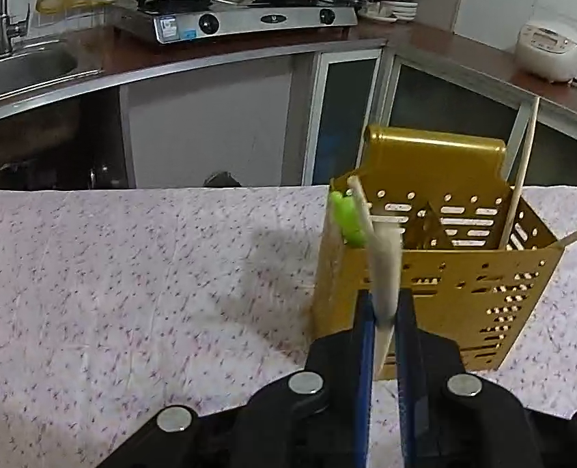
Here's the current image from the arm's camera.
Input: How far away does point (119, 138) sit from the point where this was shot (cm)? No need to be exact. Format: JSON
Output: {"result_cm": 91}
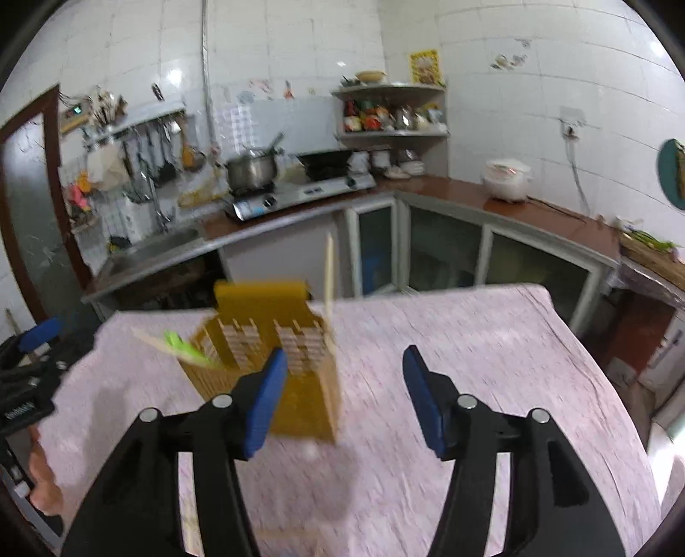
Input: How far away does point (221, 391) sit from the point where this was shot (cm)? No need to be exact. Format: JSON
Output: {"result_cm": 23}
